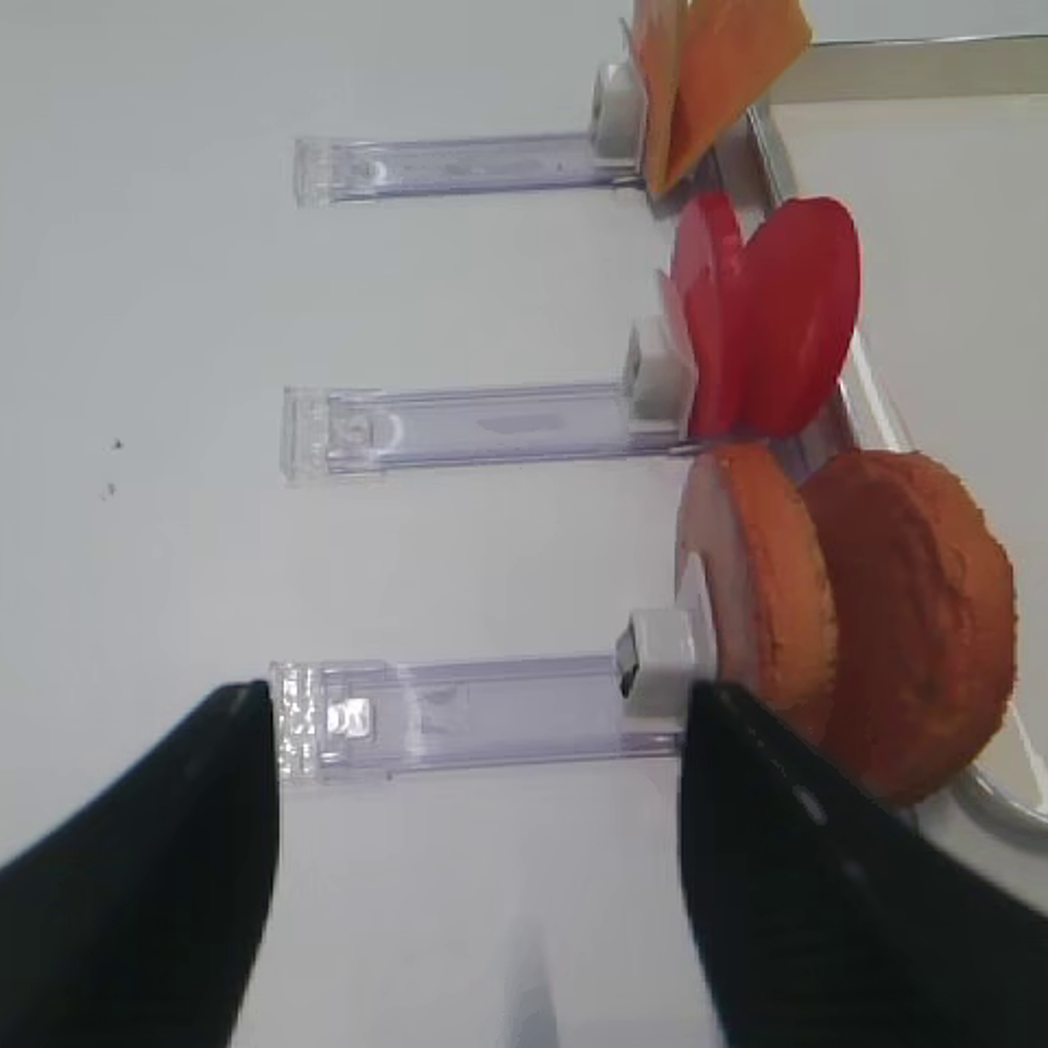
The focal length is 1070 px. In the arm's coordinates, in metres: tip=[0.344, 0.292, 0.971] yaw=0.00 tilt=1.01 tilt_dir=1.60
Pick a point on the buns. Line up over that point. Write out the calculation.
Buns: at (865, 612)
Going straight down, the gripper lands at: (512, 1032)
Offset right in the picture ~ 0.097 m
Offset up in the picture ~ 0.087 m
Picture right, in the arm's axes = (cos(yaw), sin(yaw)) = (cos(0.00), sin(0.00)) = (1.000, 0.000)
Picture up, in the arm's axes = (-sin(yaw), cos(yaw)) = (0.000, 1.000)
Move = offset right * picture right + offset up * picture up = 0.097 * (1.000, 0.000) + 0.087 * (0.000, 1.000) = (0.097, 0.087) m
New position = tip + move = (0.344, 0.292) + (0.097, 0.087) = (0.441, 0.379) m
Distance to move = sqrt(0.097**2 + 0.087**2) = 0.130 m
Already lined up (within 0.02 m)? 0.130 >= 0.02, so no
